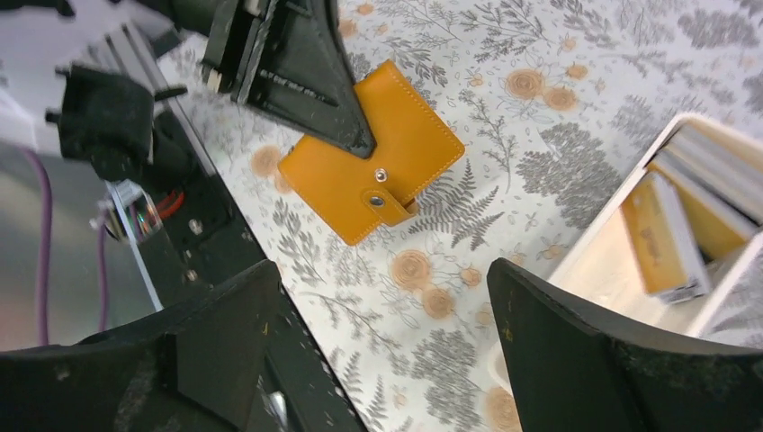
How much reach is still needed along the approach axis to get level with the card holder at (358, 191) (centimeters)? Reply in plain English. In the gripper's forward direction, the gap from the tips to the card holder at (358, 191) measures 10 centimeters.
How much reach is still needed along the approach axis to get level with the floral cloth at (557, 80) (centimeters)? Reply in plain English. In the gripper's forward direction, the gap from the tips to the floral cloth at (557, 80) measures 30 centimeters.
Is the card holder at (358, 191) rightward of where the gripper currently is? No.
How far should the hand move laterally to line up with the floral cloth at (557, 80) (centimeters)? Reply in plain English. The lateral shift required before the jaws line up with the floral cloth at (557, 80) is 19 centimeters to the right.
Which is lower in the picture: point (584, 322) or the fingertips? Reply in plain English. Point (584, 322) is lower in the picture.
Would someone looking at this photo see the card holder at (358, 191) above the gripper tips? Yes.
